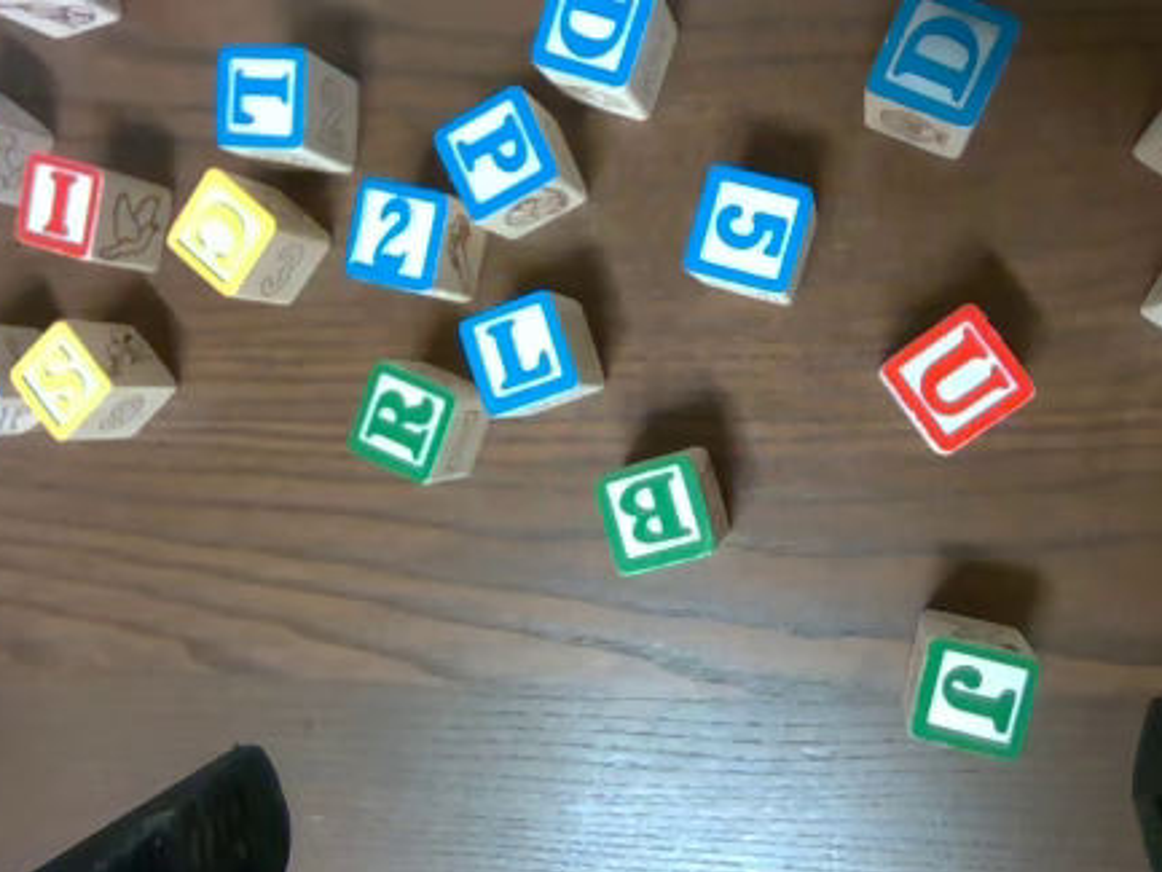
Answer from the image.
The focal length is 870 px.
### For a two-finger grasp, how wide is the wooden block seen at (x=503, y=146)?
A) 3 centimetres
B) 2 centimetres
A) 3 centimetres

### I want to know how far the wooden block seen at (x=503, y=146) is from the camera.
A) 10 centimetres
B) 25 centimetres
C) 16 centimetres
B) 25 centimetres

